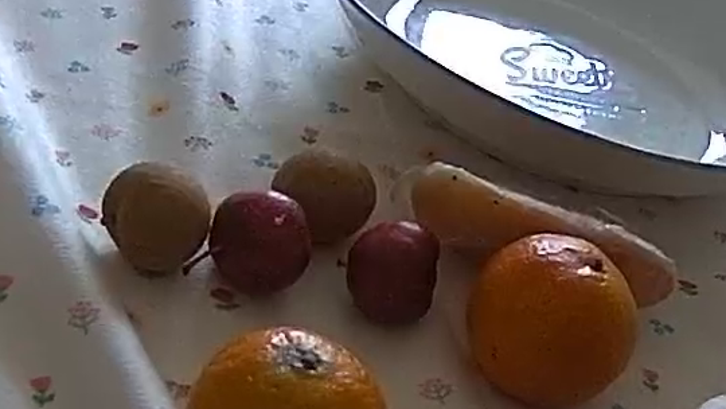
Up or down in the image: which way must the white plate seen at (574, 47) move to reach the small orange seen at (551, 315)?
=> down
Is the small orange seen at (551, 315) less than 8 cm wide?
=> Yes
If the white plate seen at (574, 47) were pushed to the small orange seen at (551, 315), would it move closer to the viewer or farther from the viewer?
=> closer
